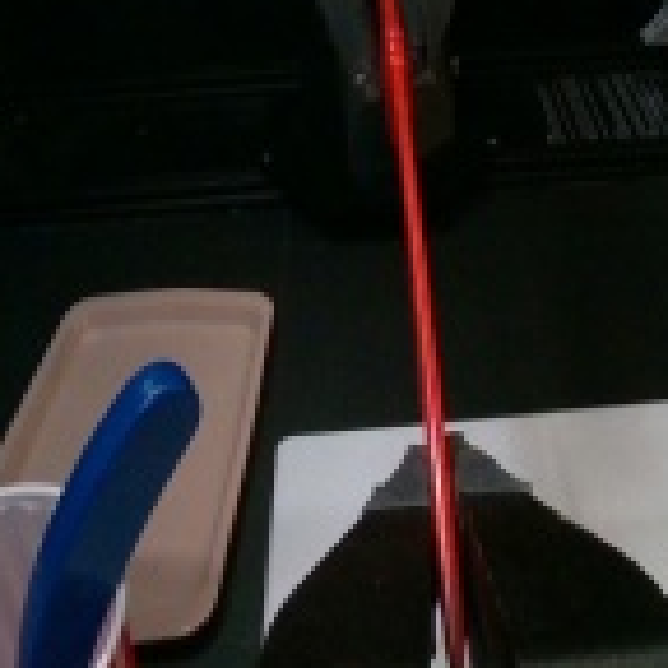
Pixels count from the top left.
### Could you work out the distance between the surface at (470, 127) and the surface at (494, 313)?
0.192 m

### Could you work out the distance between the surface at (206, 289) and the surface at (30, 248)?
0.156 m

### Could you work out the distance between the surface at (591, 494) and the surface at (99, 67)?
0.587 m

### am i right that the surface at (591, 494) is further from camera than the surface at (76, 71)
no

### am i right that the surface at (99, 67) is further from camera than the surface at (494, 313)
yes

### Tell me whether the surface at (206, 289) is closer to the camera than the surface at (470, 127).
yes

